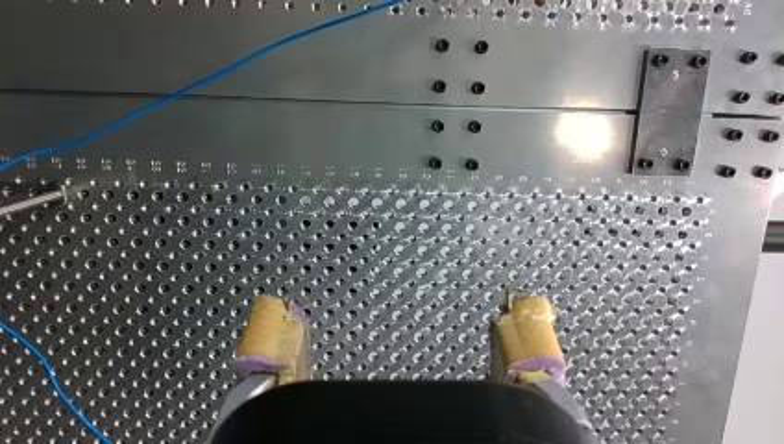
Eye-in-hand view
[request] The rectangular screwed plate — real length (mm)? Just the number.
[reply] 96
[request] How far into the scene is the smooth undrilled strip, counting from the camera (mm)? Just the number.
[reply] 436
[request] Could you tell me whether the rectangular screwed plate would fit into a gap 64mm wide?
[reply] yes
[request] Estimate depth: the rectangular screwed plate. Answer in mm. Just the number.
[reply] 441
